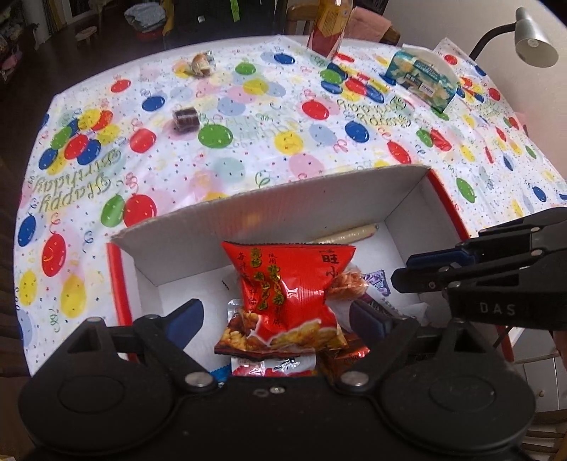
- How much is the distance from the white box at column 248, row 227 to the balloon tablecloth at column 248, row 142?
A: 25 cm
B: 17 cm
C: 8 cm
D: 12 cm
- B
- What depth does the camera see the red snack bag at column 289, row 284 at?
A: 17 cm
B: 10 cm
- A
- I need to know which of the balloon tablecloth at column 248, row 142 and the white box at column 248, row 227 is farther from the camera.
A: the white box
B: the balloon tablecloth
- B
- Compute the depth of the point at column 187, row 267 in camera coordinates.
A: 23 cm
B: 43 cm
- A
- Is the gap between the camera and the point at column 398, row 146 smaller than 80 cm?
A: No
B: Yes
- B
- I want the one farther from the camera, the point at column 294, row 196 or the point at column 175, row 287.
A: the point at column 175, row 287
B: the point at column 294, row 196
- A
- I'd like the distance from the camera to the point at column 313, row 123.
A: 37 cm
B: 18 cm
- A
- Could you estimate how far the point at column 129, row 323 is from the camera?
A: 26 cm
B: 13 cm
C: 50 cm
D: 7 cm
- B
